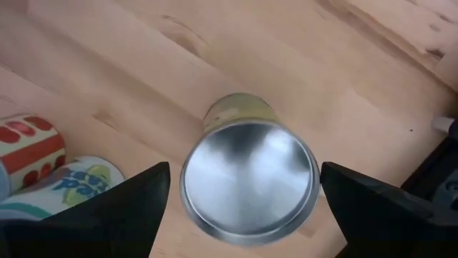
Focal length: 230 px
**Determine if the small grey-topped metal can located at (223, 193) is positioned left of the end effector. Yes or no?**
Yes.

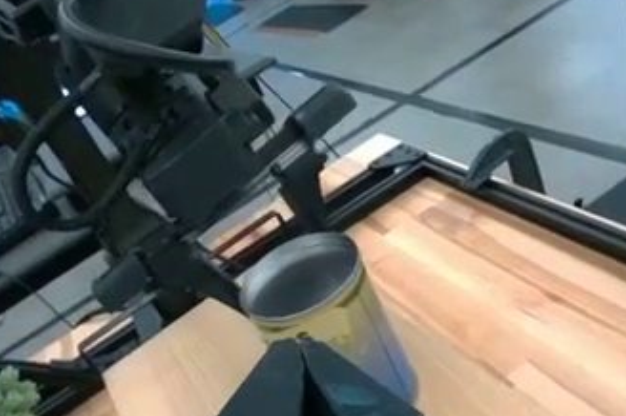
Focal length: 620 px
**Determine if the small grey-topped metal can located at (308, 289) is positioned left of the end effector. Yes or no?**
No.

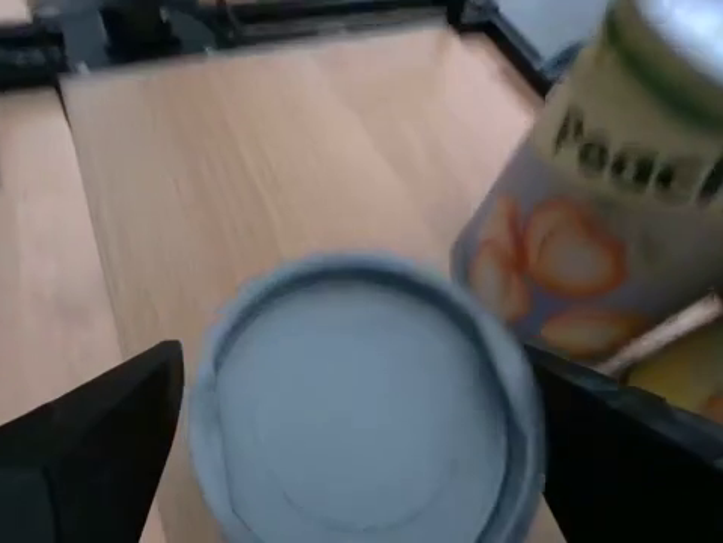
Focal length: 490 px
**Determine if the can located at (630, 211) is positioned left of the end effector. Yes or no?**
No.

